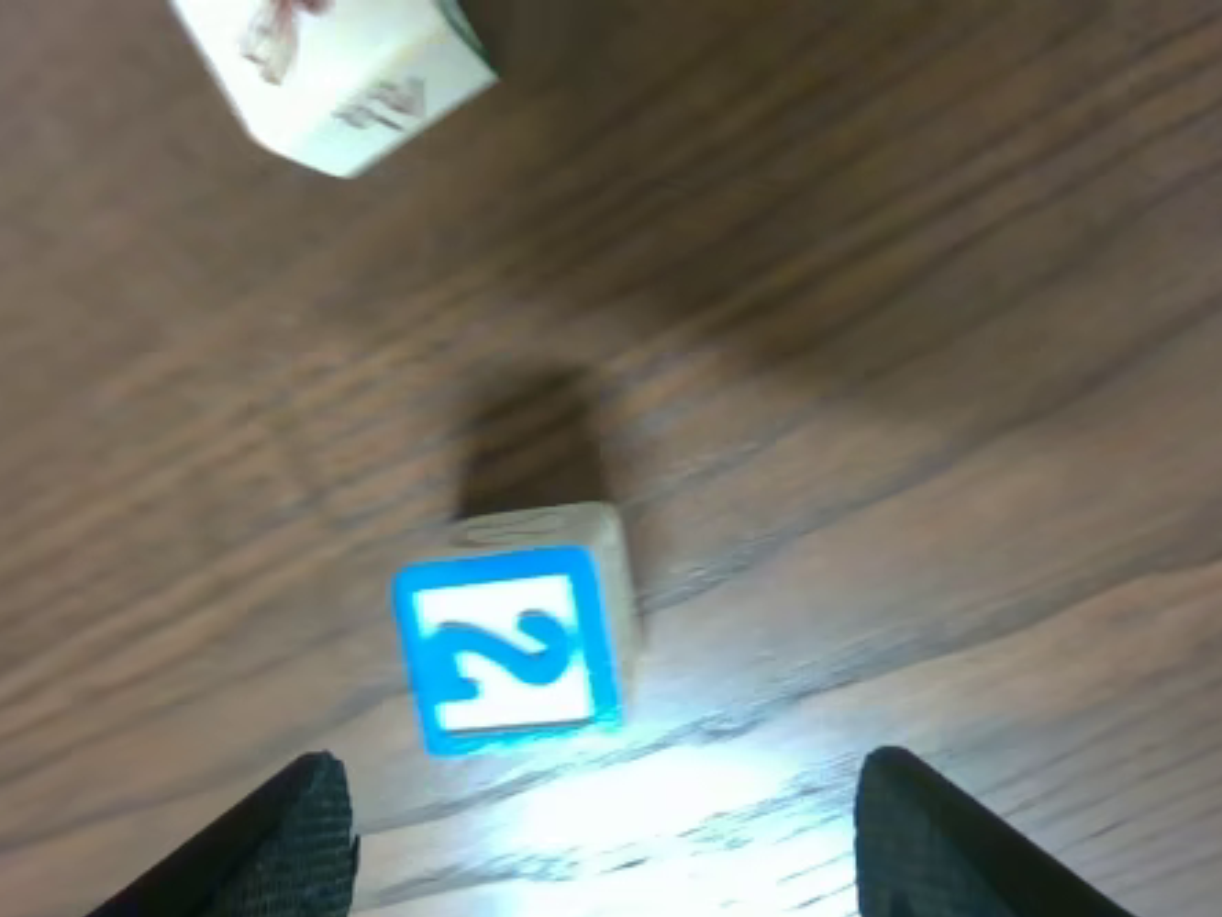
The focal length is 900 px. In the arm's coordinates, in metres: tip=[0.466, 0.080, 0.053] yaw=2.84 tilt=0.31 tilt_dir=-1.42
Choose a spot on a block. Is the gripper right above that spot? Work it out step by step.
Block: pixel (339, 72)
Where the gripper would land: (623, 706)
Gap right in the image ≈ -0.038 m
Gap up in the image ≈ 0.086 m
Image right, in the arm's axes = (cos(yaw), sin(yaw)) = (cos(2.84), sin(2.84)) = (-0.955, 0.297)
Image up, in the arm's axes = (-sin(yaw), cos(yaw)) = (-0.297, -0.955)
Move = gap right · image right + gap up · image up = -0.038 · (-0.955, 0.297) + 0.086 · (-0.297, -0.955) = (0.011, -0.093) m
Target = tip + move = (0.466, 0.080) + (0.011, -0.093) = (0.477, -0.013) m
Distance to move = √(0.011² + (-0.093)²) = 0.094 m
Lined up (within 0.02 m)? 0.094 ≥ 0.02, so no
